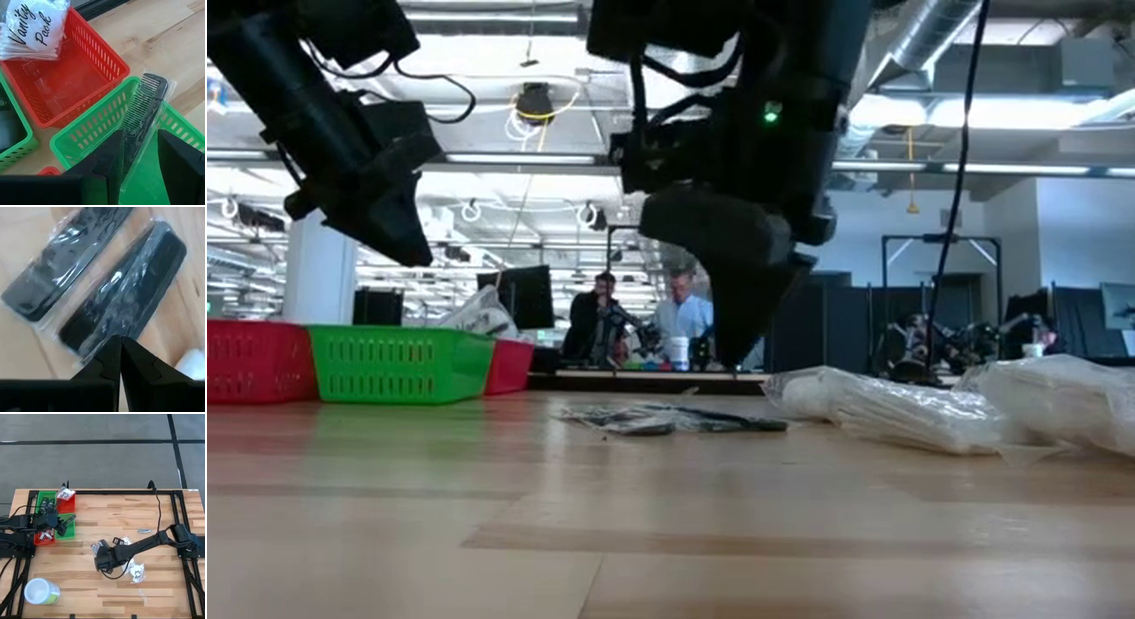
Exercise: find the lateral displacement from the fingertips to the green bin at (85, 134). Left: 2.2 inches.
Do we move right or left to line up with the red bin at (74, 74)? Left.
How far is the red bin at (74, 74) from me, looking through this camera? 10.6 inches.
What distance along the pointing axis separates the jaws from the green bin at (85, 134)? 3.2 inches.
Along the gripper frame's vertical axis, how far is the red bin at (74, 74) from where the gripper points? Up: 0.2 inches.
